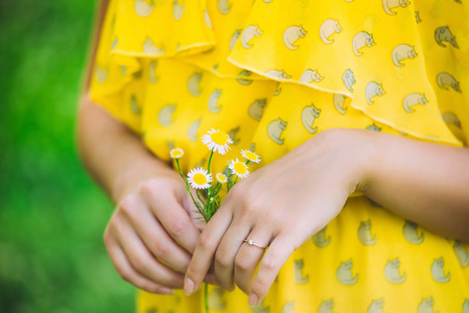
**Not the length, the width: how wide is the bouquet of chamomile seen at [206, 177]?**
2.5 in

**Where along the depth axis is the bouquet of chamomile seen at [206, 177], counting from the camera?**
22.9 in

